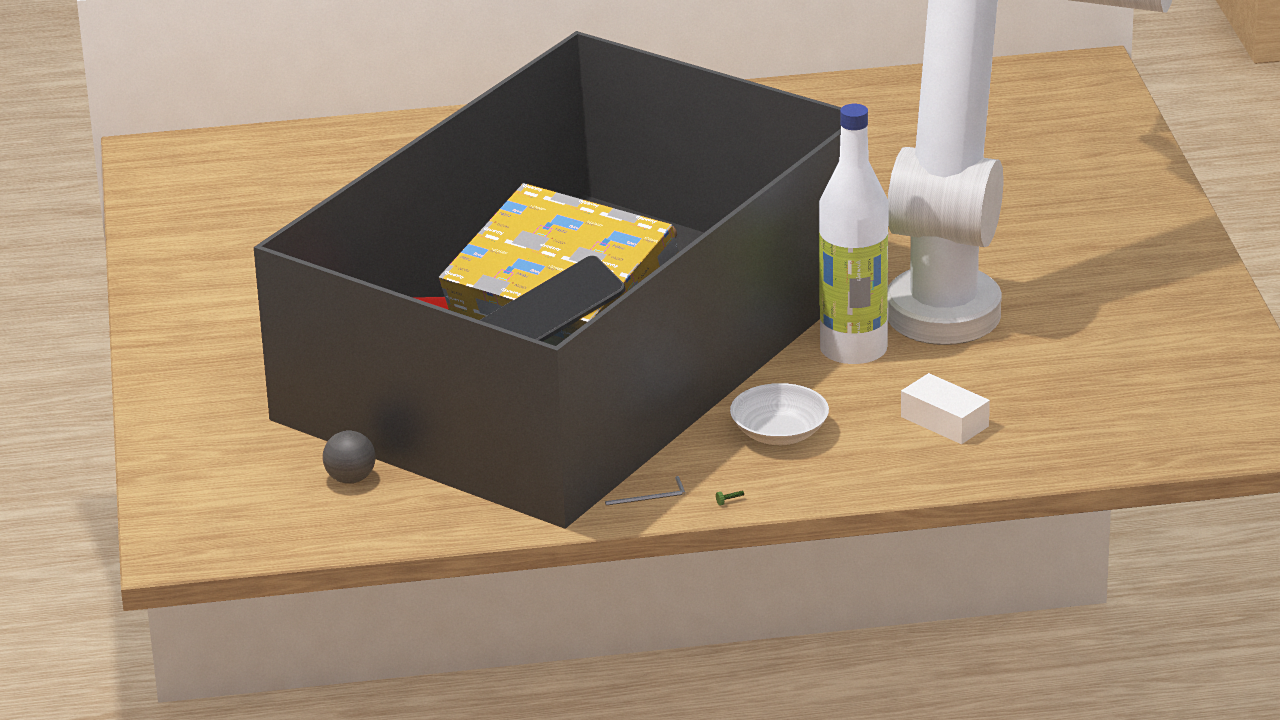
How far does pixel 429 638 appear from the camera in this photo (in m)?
5.253

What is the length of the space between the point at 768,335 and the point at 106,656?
1.460 metres

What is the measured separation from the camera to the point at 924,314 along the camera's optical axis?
4297 millimetres

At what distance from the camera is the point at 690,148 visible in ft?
14.709

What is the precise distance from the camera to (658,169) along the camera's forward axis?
452.8cm

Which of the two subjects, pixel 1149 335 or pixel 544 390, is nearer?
pixel 544 390

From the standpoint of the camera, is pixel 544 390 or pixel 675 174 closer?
pixel 544 390

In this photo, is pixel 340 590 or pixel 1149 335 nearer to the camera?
pixel 1149 335

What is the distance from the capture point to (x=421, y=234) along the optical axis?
14.264 ft

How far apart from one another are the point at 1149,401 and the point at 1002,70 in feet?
2.623

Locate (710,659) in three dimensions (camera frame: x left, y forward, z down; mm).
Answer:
(-98, 5296, 415)

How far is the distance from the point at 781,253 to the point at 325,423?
0.539 meters

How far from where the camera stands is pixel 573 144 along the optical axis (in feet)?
14.980

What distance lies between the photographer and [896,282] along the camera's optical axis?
4.358 m

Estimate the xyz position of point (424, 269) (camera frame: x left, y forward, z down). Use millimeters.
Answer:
(247, 4373, -104)

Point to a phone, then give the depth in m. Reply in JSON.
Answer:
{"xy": [559, 300], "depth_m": 4.066}

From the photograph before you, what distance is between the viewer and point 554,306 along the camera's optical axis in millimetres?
4062

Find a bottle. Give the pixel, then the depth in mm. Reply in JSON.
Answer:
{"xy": [853, 251], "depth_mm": 4201}

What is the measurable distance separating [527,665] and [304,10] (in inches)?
41.60
